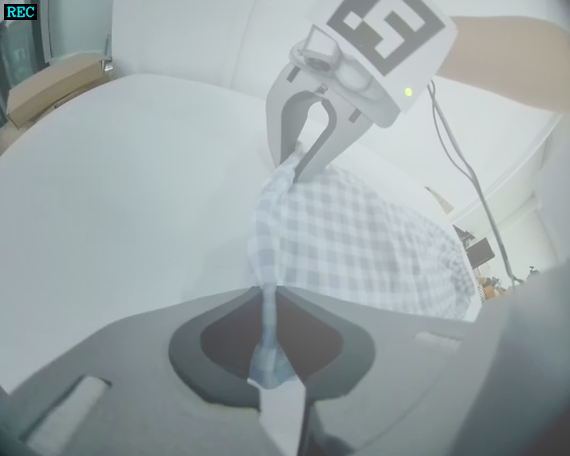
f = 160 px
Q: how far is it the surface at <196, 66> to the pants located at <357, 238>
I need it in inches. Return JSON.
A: {"answer_in": 21.5}
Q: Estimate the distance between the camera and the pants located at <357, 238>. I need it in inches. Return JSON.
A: {"answer_in": 7.0}
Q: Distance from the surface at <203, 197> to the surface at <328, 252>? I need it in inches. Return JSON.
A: {"answer_in": 5.1}
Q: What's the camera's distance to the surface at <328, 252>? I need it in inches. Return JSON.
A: {"answer_in": 6.2}
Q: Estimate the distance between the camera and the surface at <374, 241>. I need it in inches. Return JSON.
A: {"answer_in": 7.2}
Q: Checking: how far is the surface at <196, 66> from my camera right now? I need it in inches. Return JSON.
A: {"answer_in": 10.4}
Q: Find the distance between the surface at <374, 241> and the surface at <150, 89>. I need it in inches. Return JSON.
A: {"answer_in": 19.4}
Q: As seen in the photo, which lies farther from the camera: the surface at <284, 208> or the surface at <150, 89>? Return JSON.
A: {"answer": "surface at <150, 89>"}
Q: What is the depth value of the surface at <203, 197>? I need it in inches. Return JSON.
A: {"answer_in": 5.2}
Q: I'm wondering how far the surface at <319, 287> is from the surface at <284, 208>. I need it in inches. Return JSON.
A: {"answer_in": 3.3}
